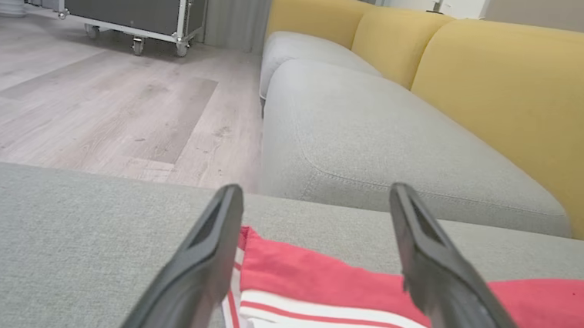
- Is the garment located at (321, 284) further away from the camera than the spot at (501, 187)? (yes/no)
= no
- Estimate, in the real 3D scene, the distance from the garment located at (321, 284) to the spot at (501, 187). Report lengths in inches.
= 22.6
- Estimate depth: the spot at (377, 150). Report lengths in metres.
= 0.669
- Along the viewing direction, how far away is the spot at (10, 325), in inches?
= 7.9
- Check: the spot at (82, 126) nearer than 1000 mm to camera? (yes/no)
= no
